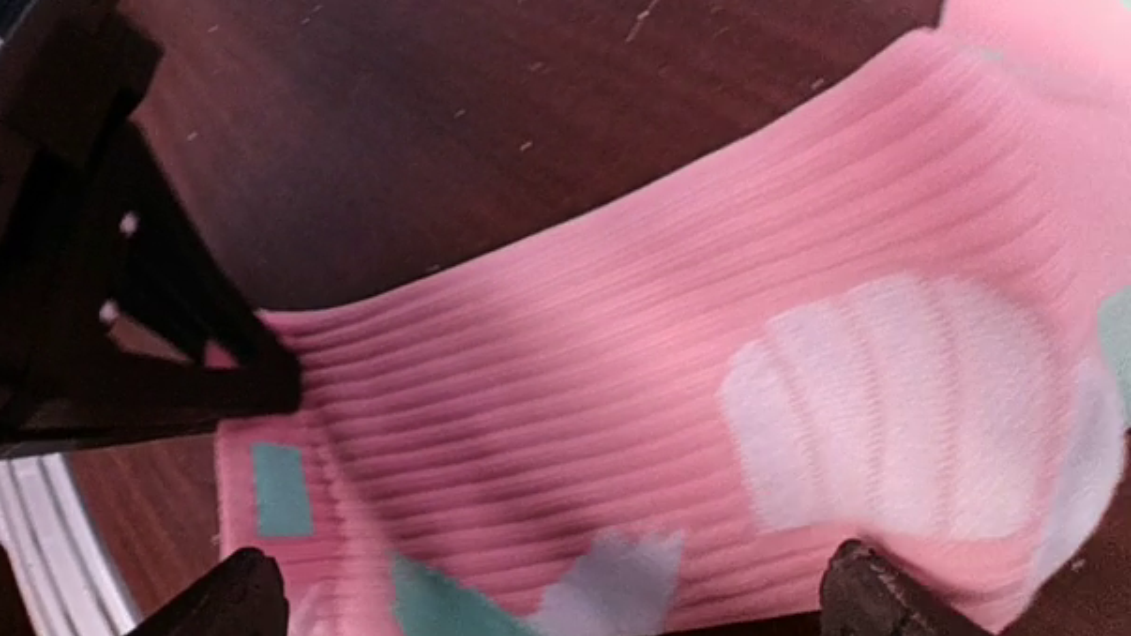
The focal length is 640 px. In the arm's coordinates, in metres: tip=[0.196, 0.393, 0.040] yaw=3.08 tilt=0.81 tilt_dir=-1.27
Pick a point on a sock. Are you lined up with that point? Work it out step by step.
Sock: at (616, 428)
Where the gripper would land, going straight down: (592, 569)
Error right in the picture ≈ 0.006 m
Error up in the picture ≈ 0.028 m
Picture right, in the arm's axes = (cos(yaw), sin(yaw)) = (cos(3.08), sin(3.08)) = (-0.998, 0.062)
Picture up, in the arm's axes = (-sin(yaw), cos(yaw)) = (-0.062, -0.998)
Move = error right × picture right + error up × picture up = 0.006 × (-0.998, 0.062) + 0.028 × (-0.062, -0.998) = (-0.008, -0.028) m
Target = tip + move = (0.196, 0.393) + (-0.008, -0.028) = (0.188, 0.365) m
Length of the move = √((-0.008)² + (-0.028)²) = 0.029 m
Lined up (within 0.02 m)? 0.029 ≥ 0.02, so no
